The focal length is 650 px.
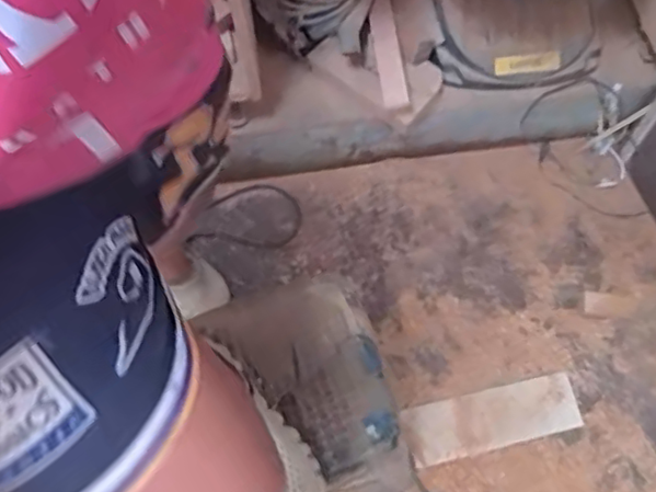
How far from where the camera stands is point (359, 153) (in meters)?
1.456

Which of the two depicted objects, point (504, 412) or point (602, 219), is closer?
point (504, 412)

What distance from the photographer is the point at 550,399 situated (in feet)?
4.290

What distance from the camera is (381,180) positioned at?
1524 millimetres

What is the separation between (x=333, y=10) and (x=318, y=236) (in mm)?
512

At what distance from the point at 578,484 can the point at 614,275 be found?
1.416ft

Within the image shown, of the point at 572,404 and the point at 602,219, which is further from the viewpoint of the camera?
the point at 602,219

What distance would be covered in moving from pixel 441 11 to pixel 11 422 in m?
1.100

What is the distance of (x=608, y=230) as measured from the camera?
4.699 ft

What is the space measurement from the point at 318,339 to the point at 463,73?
692 millimetres

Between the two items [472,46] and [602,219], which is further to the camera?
[602,219]

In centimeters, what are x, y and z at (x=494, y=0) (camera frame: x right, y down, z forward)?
(33.7, -49.4, 123.7)

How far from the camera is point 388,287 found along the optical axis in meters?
1.425

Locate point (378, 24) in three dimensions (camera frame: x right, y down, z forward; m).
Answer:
(0.107, -0.459, 1.300)

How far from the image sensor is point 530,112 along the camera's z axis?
142.7 centimetres

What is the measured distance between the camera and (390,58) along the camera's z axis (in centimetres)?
126.2

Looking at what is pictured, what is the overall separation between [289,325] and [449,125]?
731 mm

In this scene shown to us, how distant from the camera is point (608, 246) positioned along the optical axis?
55.93 inches

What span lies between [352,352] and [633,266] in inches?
31.17

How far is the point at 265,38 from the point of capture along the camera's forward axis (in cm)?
132.2

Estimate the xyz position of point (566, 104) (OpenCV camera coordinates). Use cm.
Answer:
(53.7, -31.7, 138.8)
